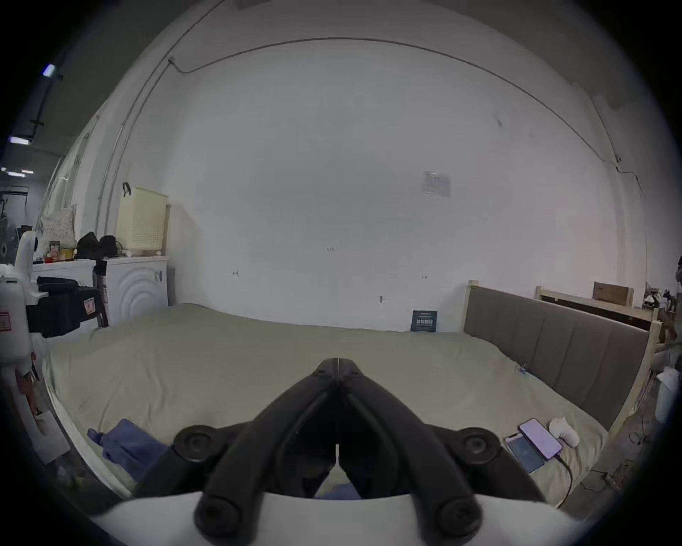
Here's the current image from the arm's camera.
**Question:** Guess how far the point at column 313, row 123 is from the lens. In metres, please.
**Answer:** approx. 1.179 m

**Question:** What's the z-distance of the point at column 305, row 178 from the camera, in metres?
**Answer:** approx. 1.208 m

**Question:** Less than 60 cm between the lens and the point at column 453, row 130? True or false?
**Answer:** false

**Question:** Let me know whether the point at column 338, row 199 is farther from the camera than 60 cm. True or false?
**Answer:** true

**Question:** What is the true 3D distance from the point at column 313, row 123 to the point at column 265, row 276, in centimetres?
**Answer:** approx. 112.4 cm

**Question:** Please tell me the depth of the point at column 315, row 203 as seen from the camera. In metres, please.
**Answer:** approx. 1.217 m

